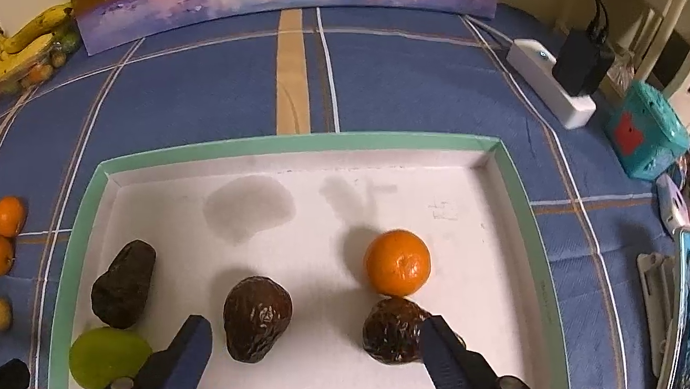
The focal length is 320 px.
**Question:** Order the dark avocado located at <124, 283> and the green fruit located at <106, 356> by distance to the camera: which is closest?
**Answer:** The green fruit.

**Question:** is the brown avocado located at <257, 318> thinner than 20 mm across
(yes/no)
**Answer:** No.

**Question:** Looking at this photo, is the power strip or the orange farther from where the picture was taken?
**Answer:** The power strip.

